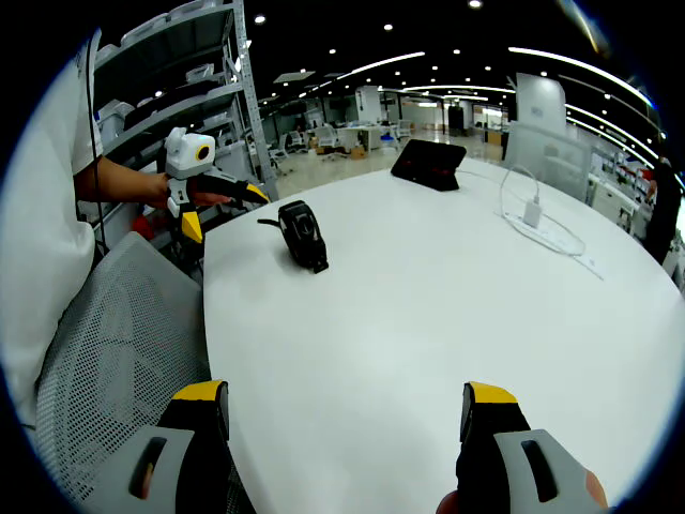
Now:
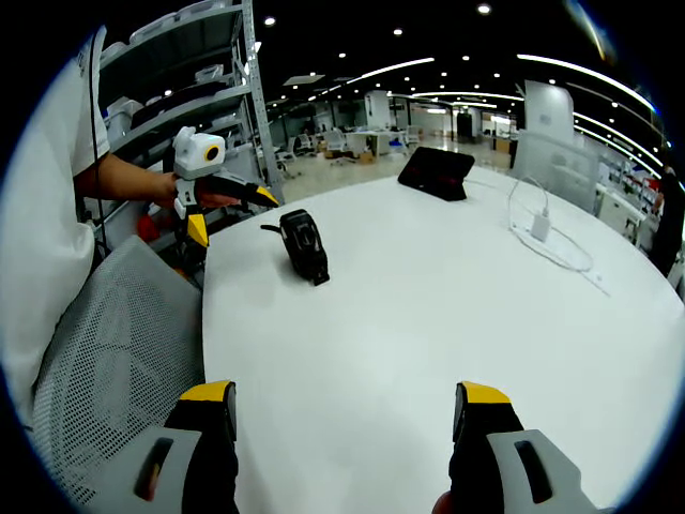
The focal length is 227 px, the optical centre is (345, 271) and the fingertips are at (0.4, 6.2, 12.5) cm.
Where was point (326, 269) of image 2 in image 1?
[325, 257]
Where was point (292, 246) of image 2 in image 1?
[291, 236]
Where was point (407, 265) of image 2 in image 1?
[403, 252]
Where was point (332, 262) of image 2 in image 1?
[330, 252]
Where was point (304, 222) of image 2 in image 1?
[303, 212]
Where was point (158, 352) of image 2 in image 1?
[161, 347]
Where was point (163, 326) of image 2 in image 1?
[165, 321]
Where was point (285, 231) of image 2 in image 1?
[284, 222]
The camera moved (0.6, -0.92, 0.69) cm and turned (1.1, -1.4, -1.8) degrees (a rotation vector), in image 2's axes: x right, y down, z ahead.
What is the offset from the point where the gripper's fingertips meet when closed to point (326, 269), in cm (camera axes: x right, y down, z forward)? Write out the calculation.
Same point in image 1: (325, 257)
Lens distortion: small
Without the rotation = (325, 257) rotated by (-1.1, 1.4, 1.8) degrees = (331, 261)
Shift in y = 261 - 269 = -8 px, too small to triangulate
Estimated depth ≈ 31.1 cm
Right of the camera = (x - centre x) · depth / focal length = (326 - 345) · 31.1 / 227 = -2.6 cm
Down from the camera = (y - centre y) · depth / focal length = (269 - 271) · 31.1 / 227 = -0.3 cm
Offset = (right, down, depth) - fingertips = (-2.6, -0.3, 31.1) - (0.4, 6.2, 12.5) = (-3.0, -6.5, 18.6) cm
Would closing now pinch that exact spot? no
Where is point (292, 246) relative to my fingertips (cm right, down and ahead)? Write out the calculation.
Same point in image 1: (291, 236)
Lens distortion: small
Without the rotation = (291, 236) rotated by (-1.1, 1.4, 1.8) degrees = (298, 239)
Shift in y = 239 - 246 = -7 px, too small to triangulate
Estimated depth ≈ 31.6 cm
Right of the camera ≈ -7.6 cm
Down from the camera ≈ -3.5 cm
Offset = (right, down, depth) - fingertips = (-7.6, -3.5, 31.6) - (0.4, 6.2, 12.5) = (-8.0, -9.7, 19.1) cm
Would closing now pinch that exact spot? no
